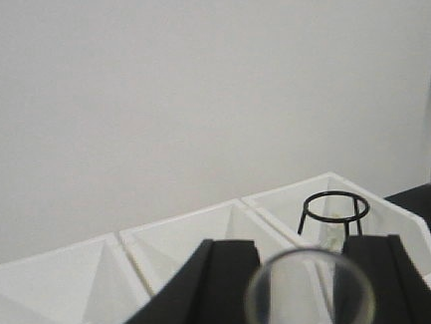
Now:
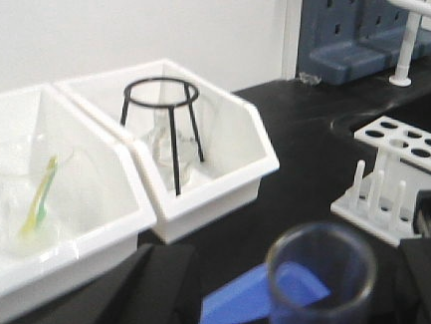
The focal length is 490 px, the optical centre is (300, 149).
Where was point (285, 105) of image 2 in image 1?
out of view
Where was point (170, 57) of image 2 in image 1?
[333, 170]
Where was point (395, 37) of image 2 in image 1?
out of view
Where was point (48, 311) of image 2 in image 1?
out of view
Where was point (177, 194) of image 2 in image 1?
hidden
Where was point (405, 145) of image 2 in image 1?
out of view
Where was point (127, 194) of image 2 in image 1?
[313, 306]
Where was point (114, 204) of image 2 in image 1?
[300, 315]
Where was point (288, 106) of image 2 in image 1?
out of view
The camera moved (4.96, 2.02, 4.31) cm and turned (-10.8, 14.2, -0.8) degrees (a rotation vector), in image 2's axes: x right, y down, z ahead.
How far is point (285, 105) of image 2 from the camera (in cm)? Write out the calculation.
Same point in image 1: out of view, so can't triangulate
Estimated depth ≈ 85.7 cm
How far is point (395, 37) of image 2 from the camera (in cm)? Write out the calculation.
Same point in image 1: out of view, so can't triangulate
Estimated depth ≈ 108.9 cm
